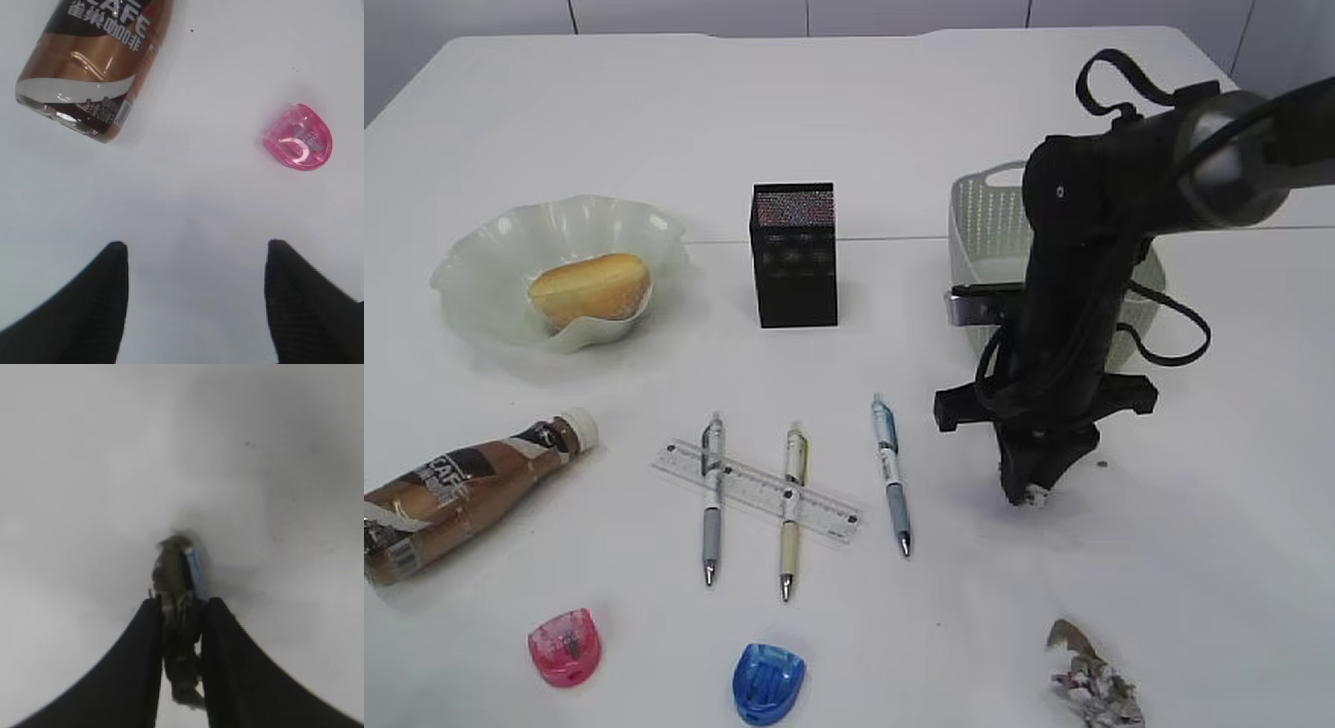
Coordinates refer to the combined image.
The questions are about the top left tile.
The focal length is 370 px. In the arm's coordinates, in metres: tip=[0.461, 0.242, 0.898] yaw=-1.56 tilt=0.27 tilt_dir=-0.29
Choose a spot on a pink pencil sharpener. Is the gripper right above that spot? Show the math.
Pink pencil sharpener: pixel (297, 138)
Going straight down, the gripper lands at: (179, 194)
Error right in the image ≈ 0.075 m
Error up in the image ≈ 0.039 m
Image right, in the arm's axes = (cos(yaw), sin(yaw)) = (cos(-1.56), sin(-1.56)) = (0.011, -1.000)
Image up, in the arm's axes = (-sin(yaw), cos(yaw)) = (1.000, 0.011)
Move = error right · image right + error up · image up = 0.075 · (0.011, -1.000) + 0.039 · (1.000, 0.011) = (0.040, -0.075) m
Target = tip + move = (0.461, 0.242) + (0.040, -0.075) = (0.501, 0.167) m
Distance to move = √(0.040² + (-0.075)²) = 0.085 m
Lined up (within 0.02 m)? 0.085 ≥ 0.02, so no
